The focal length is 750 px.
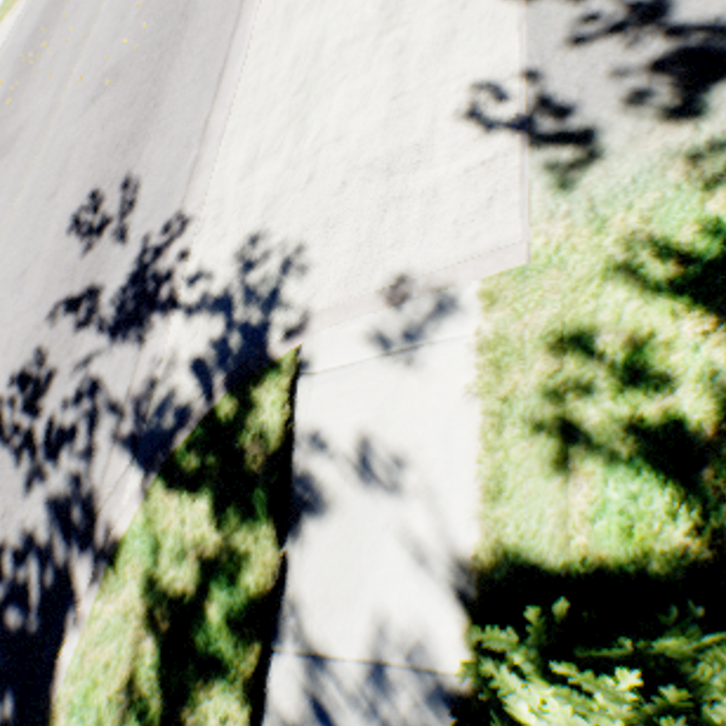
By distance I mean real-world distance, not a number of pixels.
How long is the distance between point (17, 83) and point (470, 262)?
39.8 ft

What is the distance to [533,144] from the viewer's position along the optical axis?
4.88 metres

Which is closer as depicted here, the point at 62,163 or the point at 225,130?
the point at 225,130

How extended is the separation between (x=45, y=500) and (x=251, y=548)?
106 inches

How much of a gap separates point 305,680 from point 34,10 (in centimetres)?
1610

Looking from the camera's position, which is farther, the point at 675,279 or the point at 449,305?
the point at 449,305

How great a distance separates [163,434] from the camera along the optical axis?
596cm

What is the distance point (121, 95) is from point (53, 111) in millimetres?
2306

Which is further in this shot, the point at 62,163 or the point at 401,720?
the point at 62,163

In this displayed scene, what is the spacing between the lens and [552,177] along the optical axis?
4.69m

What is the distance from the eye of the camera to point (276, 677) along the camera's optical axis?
14.4 ft

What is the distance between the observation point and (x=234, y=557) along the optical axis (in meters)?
4.90

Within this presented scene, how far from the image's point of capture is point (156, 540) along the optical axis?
5.39 meters

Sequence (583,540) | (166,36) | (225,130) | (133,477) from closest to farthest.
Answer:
(583,540) < (133,477) < (225,130) < (166,36)

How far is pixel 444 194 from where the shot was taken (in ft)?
16.9

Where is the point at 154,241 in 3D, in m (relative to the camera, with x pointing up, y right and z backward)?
(1.23, -2.12, -7.32)

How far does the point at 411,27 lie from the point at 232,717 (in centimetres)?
519

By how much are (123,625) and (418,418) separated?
2.51 meters

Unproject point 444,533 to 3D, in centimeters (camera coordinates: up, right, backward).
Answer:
(-82, 38, -411)

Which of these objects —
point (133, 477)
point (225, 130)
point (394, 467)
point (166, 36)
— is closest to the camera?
point (394, 467)

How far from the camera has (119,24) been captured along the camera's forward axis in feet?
36.4

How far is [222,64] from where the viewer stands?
26.6 ft

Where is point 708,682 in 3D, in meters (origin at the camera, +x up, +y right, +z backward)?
(-1.01, 1.11, -2.86)
